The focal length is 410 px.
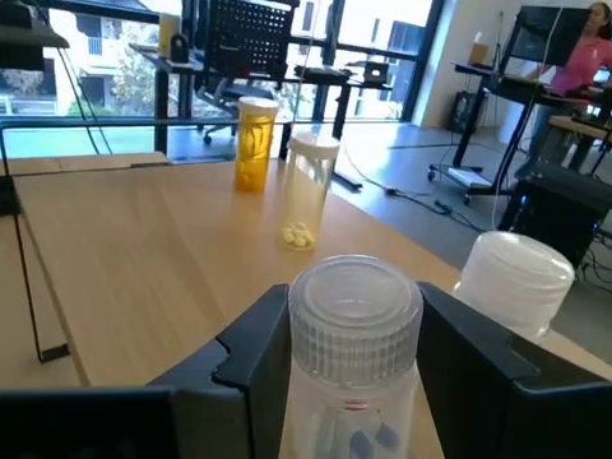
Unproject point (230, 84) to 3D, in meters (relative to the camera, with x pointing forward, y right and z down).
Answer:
(3.238, -0.591, -1.130)

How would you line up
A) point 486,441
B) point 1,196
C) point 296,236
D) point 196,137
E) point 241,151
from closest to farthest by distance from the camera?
point 486,441
point 296,236
point 241,151
point 1,196
point 196,137

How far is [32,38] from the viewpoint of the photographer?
28.83 inches

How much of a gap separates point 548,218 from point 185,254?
2599 mm

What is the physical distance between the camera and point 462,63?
3.163 metres

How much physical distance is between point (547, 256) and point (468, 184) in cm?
332.9

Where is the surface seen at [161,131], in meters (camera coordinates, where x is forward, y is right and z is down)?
(2.580, -0.897, -0.605)

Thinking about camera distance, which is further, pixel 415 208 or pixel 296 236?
pixel 415 208

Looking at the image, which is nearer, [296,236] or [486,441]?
[486,441]

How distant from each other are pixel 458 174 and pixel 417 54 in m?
2.182

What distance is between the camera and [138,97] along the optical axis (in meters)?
3.402

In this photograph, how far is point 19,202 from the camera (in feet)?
0.742

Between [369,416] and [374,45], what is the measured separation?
4.865 metres

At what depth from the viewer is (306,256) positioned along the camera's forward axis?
0.729ft

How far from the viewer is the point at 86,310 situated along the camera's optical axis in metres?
0.161

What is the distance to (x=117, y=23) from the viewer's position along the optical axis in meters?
3.133

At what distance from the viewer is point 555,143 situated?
2.802 metres
